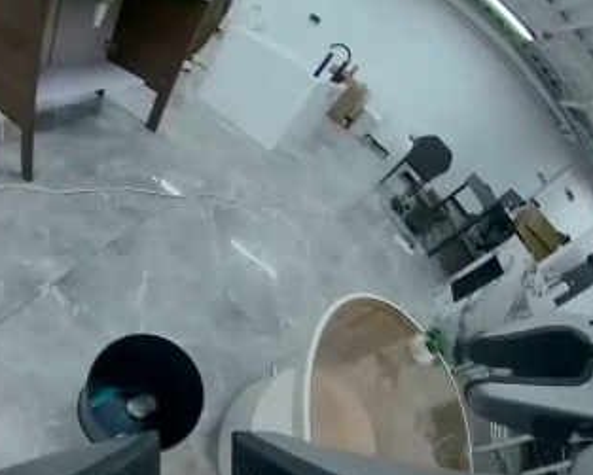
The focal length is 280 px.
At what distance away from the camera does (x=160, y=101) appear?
1222 mm

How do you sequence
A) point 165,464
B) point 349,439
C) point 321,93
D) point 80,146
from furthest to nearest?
point 321,93 > point 80,146 > point 349,439 > point 165,464

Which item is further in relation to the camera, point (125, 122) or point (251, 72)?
point (251, 72)

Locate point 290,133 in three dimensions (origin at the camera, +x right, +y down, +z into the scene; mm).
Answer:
(-17, -755, 2138)

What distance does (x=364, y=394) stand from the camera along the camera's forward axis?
0.765m

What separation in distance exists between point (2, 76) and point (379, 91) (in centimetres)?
471.3

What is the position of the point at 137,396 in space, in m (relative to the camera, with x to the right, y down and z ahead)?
(-0.345, 0.365, 0.513)

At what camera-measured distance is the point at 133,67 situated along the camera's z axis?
1156 mm

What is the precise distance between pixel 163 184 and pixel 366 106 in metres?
4.119

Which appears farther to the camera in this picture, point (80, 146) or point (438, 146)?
point (438, 146)

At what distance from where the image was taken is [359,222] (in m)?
2.191

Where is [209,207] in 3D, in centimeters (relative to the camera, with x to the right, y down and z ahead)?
(-35.6, -13.6, 117.9)

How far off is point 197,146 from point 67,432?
141.5 centimetres

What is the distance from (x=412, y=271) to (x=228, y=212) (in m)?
1.677

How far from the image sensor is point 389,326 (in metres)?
0.709

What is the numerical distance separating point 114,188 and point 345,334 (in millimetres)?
910

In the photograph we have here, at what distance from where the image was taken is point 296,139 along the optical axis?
2.438 m

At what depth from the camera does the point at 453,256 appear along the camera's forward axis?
328.0 centimetres

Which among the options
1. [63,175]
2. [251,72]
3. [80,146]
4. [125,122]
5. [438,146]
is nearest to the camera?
[63,175]

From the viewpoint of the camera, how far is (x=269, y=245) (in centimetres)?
128.5

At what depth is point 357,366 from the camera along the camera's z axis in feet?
2.482

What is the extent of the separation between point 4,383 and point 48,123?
1088mm

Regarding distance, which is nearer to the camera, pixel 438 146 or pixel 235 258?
pixel 235 258
